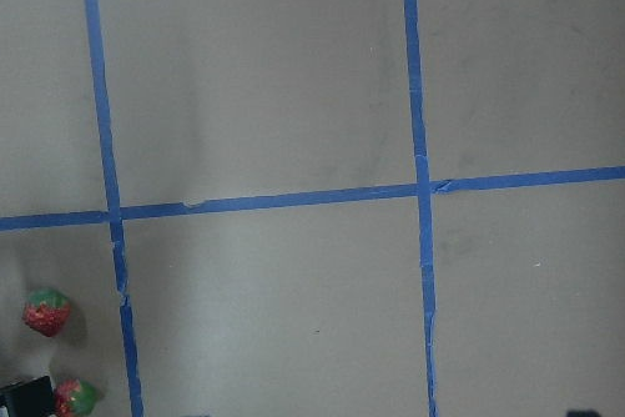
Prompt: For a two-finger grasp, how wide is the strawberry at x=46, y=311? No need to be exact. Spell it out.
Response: Three centimetres

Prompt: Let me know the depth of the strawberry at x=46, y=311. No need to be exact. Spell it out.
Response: Forty-three centimetres

